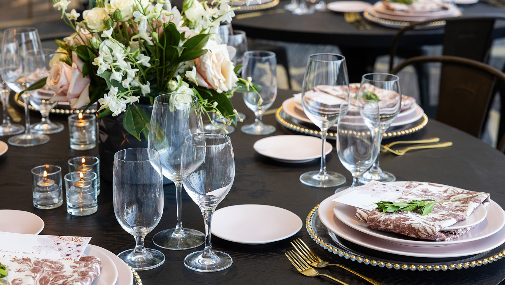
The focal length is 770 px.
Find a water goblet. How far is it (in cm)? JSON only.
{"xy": [208, 189], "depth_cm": 108.5}
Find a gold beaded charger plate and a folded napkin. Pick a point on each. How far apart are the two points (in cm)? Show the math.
Gold beaded charger plate: at (333, 135), depth ≈ 161.2 cm
Folded napkin: at (429, 220), depth ≈ 114.5 cm
Difference across the image ≈ 16.2 cm
Depth difference = 161.2 - 114.5 = 46.7 cm
Total distance = sqrt(difference across the image^2 + depth difference^2) = sqrt(16.2^2 + 46.7^2) = 49.4 cm
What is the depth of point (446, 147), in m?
1.59
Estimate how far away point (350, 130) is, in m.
1.33
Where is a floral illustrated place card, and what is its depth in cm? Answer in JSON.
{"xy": [371, 195], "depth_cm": 123.4}
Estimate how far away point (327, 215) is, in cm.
121.4
